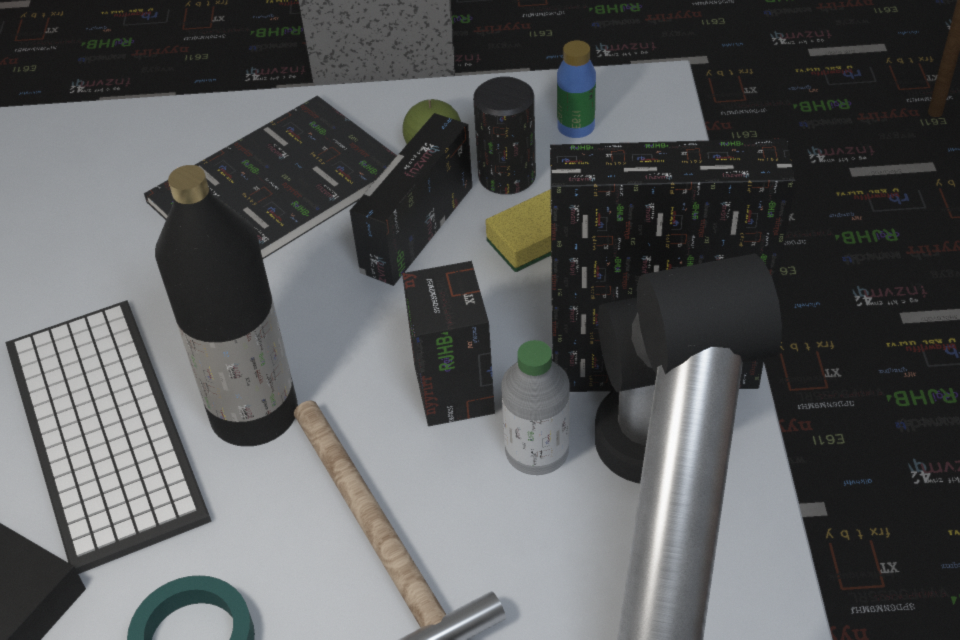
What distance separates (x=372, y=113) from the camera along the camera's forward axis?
5.271 feet

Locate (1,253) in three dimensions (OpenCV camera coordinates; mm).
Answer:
(-533, -74, 1476)

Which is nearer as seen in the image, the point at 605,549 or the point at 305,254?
the point at 605,549

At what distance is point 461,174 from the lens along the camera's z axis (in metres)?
1.471

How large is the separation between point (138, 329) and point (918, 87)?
6.121ft

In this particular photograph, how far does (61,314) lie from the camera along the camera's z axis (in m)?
1.411

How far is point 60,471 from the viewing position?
1.253 m

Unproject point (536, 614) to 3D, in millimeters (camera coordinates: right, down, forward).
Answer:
(49, 255, 1148)

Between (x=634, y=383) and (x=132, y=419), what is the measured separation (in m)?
0.499

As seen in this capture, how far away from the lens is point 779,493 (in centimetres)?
121.8

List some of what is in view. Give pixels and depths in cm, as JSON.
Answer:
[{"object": "bottle", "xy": [536, 411], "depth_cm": 117.1}, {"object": "can", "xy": [505, 135], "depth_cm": 143.0}]

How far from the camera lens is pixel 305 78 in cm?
279.7

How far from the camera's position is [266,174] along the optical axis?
152.0 centimetres

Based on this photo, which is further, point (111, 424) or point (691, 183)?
point (111, 424)

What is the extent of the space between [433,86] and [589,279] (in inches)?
21.19

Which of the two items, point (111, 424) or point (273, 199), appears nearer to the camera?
point (111, 424)

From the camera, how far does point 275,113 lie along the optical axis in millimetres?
1616

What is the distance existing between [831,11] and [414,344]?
1.937m
